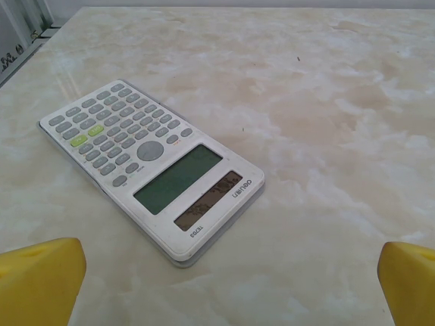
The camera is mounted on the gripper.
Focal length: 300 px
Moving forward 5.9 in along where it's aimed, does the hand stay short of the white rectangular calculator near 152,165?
Nope.
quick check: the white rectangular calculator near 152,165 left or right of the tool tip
Left.
